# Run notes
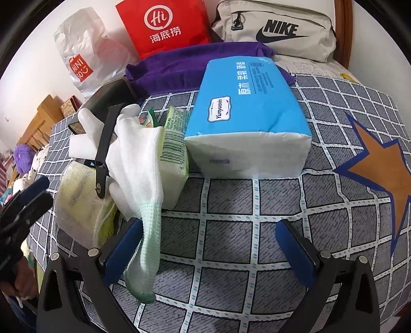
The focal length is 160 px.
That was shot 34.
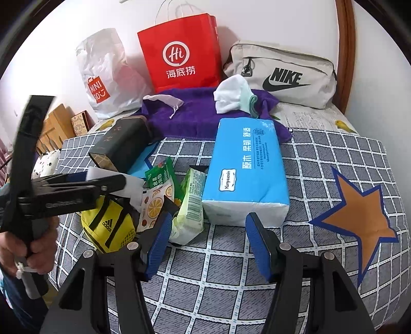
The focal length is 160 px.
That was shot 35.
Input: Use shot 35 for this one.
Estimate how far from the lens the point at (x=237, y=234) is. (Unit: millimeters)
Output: 174 millimeters.
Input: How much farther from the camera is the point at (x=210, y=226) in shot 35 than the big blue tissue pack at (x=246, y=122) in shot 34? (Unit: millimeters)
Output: 92 millimeters.
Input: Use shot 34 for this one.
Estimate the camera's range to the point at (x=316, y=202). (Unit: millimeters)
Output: 106 millimeters.
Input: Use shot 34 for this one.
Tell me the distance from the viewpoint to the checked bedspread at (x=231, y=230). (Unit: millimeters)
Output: 118 millimeters.
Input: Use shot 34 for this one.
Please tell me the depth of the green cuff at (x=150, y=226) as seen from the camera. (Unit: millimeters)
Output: 86 millimeters.
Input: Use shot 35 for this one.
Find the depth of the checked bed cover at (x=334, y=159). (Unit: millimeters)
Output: 224 millimeters.
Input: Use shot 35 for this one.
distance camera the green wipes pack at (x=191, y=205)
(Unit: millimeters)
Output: 145 millimeters.
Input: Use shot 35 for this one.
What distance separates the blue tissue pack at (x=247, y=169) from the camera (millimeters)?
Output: 163 millimeters.
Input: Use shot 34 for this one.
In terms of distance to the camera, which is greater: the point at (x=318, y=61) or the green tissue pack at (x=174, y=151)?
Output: The point at (x=318, y=61).
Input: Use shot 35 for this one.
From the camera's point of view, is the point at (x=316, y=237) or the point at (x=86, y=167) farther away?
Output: The point at (x=86, y=167).
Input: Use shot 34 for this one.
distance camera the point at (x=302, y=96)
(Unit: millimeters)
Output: 181 millimeters.
